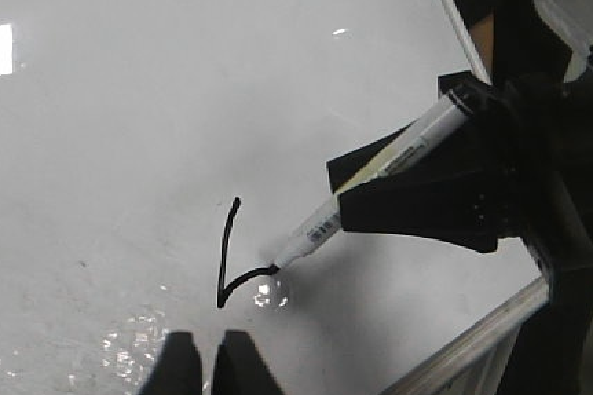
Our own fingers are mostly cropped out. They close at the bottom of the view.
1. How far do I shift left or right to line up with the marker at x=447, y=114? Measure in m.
0.107 m right to line up with the marker at x=447, y=114.
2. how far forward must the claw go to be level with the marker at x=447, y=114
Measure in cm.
Estimated 19.2 cm.
